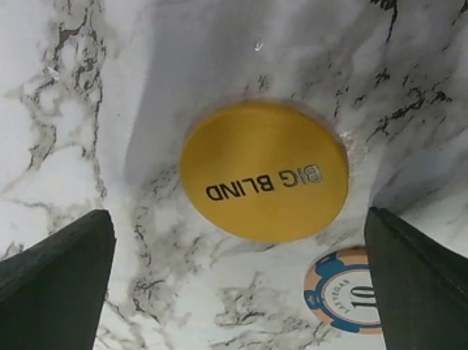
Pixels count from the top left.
Report the depth value at the yellow button. Give it in centimeters. Round it. Say it as you would aloud. Fourteen centimetres
Quick check: the yellow button wider than 2 centimetres? Answer yes or no. Yes
